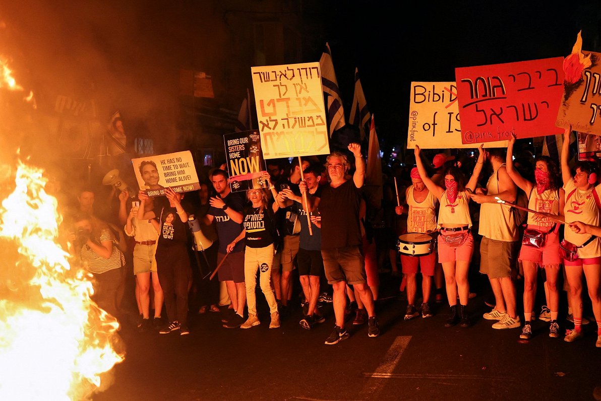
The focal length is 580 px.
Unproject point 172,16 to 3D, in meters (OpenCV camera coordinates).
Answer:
(-1.82, -2.62, 8.30)

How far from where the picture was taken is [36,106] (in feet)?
21.4

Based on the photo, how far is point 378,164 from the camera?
305 inches

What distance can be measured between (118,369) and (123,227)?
2.66 meters

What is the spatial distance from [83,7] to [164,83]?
355cm

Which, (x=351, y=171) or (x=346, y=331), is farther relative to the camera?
(x=351, y=171)

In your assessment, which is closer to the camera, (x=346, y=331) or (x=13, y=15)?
(x=13, y=15)

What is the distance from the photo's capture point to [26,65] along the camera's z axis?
5.89 m

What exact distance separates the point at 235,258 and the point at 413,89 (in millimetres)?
3248

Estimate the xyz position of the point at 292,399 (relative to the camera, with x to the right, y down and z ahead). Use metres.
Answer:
(-0.07, 1.70, 4.98)

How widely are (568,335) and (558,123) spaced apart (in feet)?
7.42

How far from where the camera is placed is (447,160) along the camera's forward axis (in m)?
7.85

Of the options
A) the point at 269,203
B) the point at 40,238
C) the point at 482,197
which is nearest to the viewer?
the point at 40,238

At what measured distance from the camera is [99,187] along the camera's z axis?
344 inches

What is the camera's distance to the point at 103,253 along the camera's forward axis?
281 inches

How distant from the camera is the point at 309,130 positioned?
700 cm

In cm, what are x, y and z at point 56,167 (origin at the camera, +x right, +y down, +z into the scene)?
(-343, -46, 820)

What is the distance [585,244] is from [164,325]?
16.7 feet

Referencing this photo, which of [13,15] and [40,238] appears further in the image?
[13,15]

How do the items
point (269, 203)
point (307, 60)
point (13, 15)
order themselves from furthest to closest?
point (307, 60) → point (269, 203) → point (13, 15)

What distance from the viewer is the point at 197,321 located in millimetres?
8031

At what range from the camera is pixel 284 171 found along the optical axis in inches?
338

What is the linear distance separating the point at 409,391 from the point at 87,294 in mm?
2823
